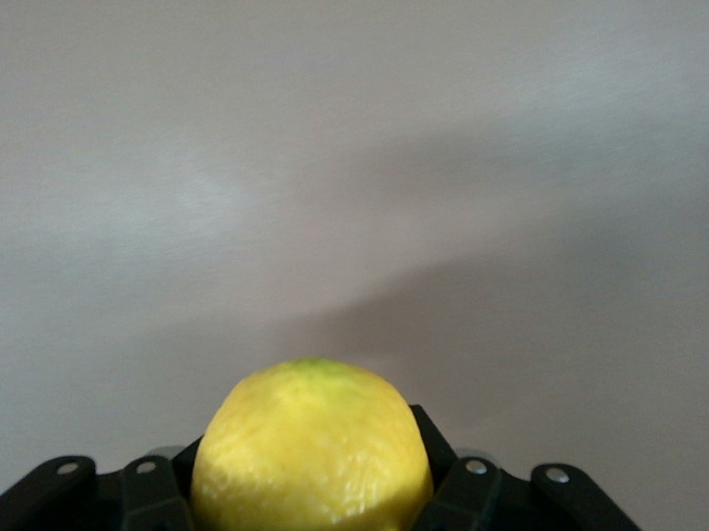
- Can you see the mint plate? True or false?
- False.
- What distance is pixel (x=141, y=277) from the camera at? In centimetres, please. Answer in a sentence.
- From the lens, pixel (x=141, y=277) is about 21.8 centimeters away.
